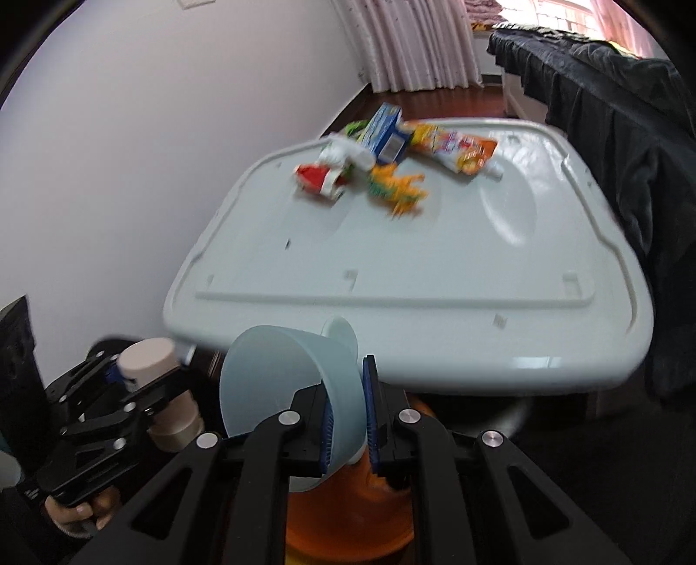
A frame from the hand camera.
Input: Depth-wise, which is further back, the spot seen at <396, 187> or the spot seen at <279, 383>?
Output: the spot seen at <396, 187>
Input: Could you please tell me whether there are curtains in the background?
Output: Yes, there are.
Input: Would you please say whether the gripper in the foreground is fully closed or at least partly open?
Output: Partly open
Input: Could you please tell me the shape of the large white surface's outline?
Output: Rectangular with rounded corners
